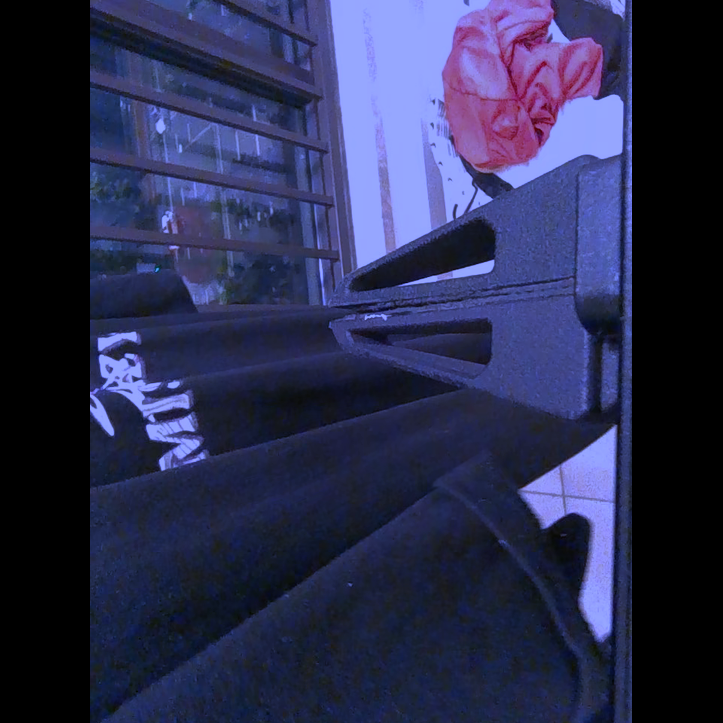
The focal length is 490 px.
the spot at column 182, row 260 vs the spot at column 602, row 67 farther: The spot at column 182, row 260
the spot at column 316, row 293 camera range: 1171 mm
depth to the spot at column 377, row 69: 1168 mm
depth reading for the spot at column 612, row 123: 690 mm
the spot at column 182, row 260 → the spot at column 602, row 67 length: 786 mm
